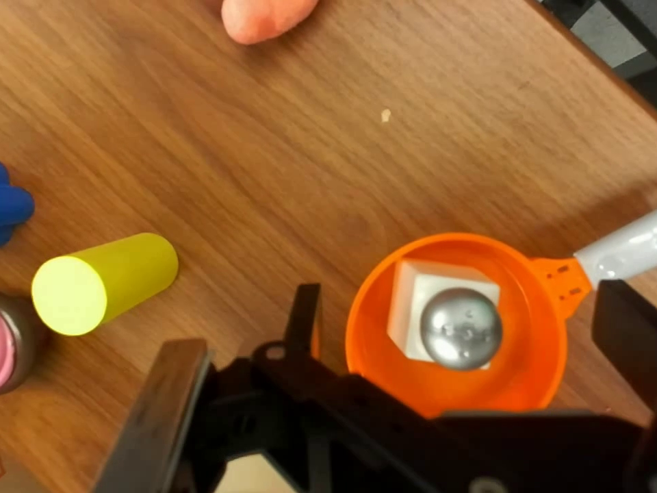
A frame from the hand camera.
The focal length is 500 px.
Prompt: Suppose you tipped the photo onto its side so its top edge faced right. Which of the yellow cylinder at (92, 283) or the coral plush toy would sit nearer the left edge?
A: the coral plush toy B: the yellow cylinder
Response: B

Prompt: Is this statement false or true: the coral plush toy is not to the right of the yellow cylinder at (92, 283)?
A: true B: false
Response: B

